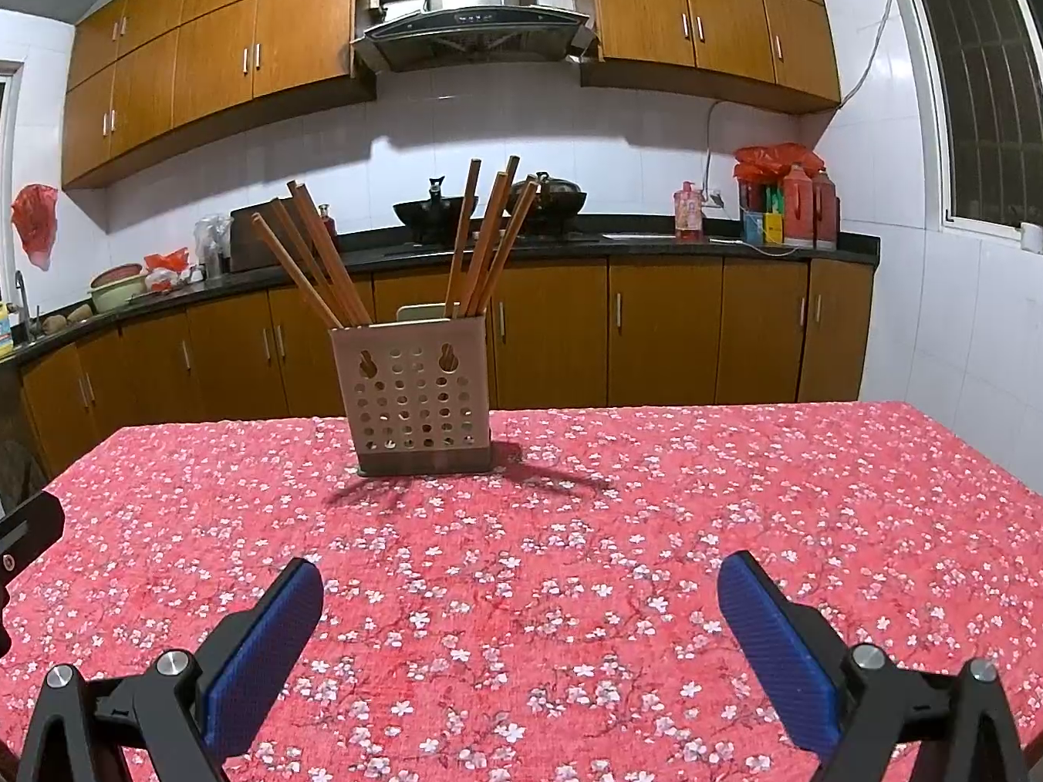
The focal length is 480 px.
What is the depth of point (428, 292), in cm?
145.2
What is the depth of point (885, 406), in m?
0.55
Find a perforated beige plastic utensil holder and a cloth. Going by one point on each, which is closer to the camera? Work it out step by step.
Perforated beige plastic utensil holder: at (413, 382), depth ≈ 39.5 cm
Cloth: at (520, 709), depth ≈ 20.7 cm
Compare the depths: 20.7 < 39.5
Answer: cloth
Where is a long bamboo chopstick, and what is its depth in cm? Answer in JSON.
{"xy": [344, 288], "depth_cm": 34.7}
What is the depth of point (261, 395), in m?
1.54
